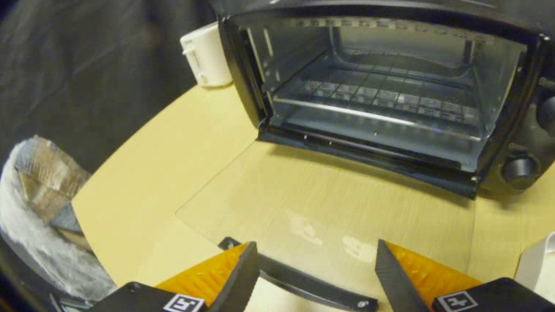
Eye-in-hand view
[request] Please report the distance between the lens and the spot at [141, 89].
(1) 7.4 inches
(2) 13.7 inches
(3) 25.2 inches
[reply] (3)
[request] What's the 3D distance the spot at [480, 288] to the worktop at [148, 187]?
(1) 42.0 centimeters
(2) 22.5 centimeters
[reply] (1)
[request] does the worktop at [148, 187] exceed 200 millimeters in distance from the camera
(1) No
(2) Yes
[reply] (2)
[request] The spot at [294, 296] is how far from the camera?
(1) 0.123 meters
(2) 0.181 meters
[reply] (2)
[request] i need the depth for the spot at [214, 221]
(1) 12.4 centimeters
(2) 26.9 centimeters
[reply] (2)
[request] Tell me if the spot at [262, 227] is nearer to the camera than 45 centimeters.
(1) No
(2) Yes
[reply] (2)
